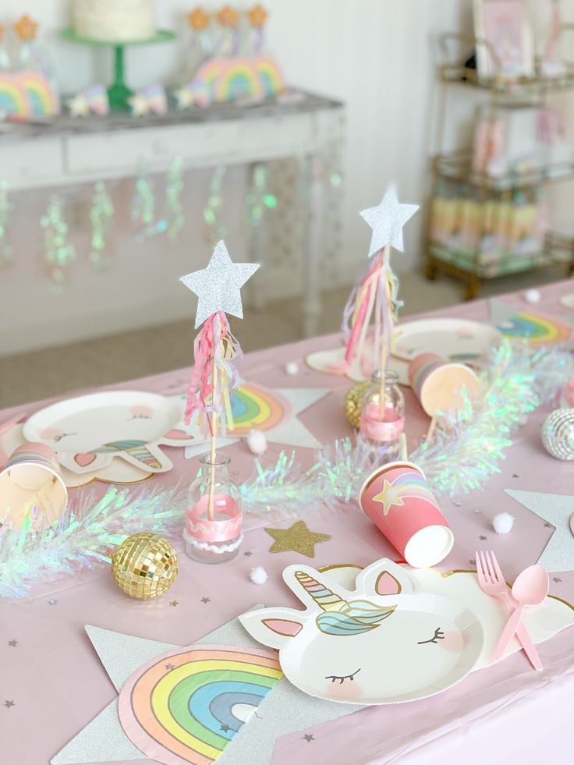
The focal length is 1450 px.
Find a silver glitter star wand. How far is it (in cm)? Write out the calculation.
Position in the image: (214, 346)
Edge pixels: (210, 519), (221, 241)
Span in pixels = sqrt((221 - 210)^2 + (519 - 241)^2) = 278 px
True span ≈ 28.5 cm
Distance = focal length * true span / span in pixels = 1450 * 28.5 / 278 = 148.7 cm
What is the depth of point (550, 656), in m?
1.430
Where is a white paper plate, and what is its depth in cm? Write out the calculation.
Position in the image: (397, 654)
Edge pixels: (294, 682), (483, 631)
Span in pixels = sqrt((483 - 294)^2 + (682 - 631)^2) = 196 px
True span ≈ 19.2 cm
Distance = focal length * true span / span in pixels = 1450 * 19.2 / 196 = 142.0 cm
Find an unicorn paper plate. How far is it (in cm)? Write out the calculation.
Position in the image: (111, 431)
Edge pixels: (23, 431), (184, 431)
Span in pixels = 184 - 23 = 161 px
True span ≈ 19.9 cm
Distance = focal length * true span / span in pixels = 1450 * 19.9 / 161 = 179.2 cm
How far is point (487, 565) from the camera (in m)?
1.529
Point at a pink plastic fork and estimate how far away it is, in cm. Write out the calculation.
Position in the image: (501, 592)
Edge pixels: (477, 551), (541, 670)
Span in pixels = sqrt((541 - 477)^2 + (670 - 551)^2) = 135 px
True span ≈ 14.0 cm
Distance = focal length * true span / span in pixels = 1450 * 14.0 / 135 = 150.4 cm
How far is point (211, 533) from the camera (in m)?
1.535
